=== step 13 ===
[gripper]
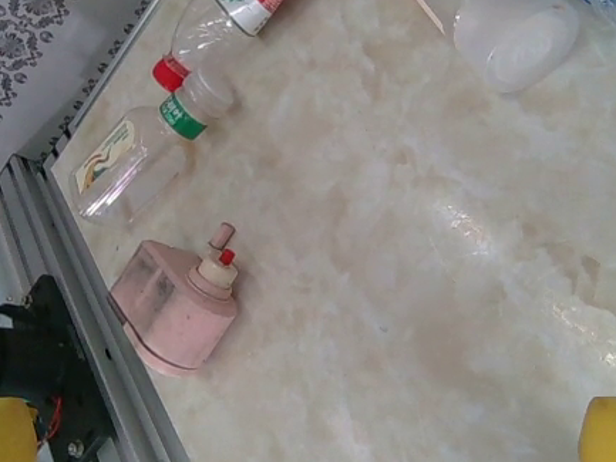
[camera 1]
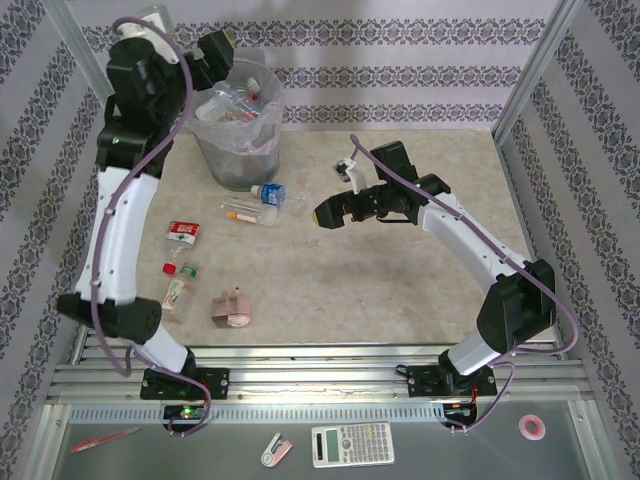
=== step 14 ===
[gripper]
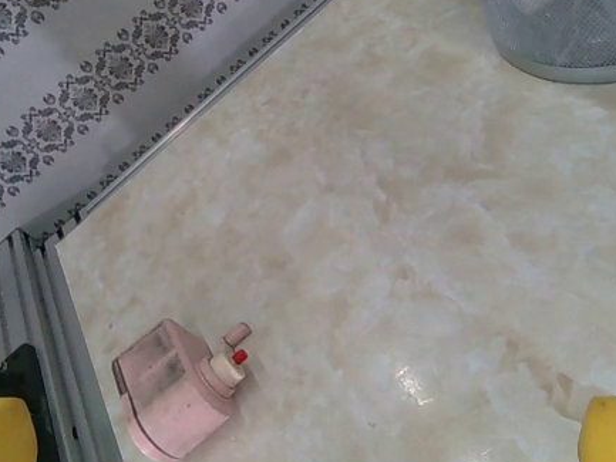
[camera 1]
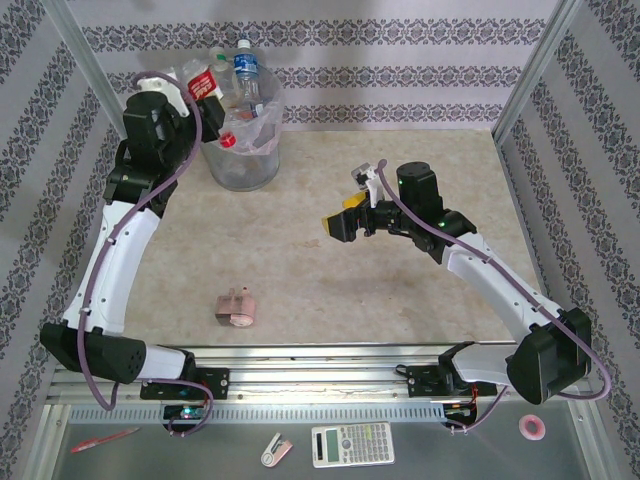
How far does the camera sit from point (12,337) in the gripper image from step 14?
607 mm

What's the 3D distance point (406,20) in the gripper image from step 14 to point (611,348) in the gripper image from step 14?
398 mm

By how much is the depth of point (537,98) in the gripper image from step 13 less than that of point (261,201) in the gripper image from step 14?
216 mm

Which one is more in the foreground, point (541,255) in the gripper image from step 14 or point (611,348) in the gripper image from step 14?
point (611,348) in the gripper image from step 14

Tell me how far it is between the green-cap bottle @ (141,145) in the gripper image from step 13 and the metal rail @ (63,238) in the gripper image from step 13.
212 mm

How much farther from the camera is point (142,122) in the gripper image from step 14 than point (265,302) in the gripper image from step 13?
347 mm

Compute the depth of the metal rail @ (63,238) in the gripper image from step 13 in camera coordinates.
602 mm

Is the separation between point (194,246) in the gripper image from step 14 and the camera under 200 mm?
no

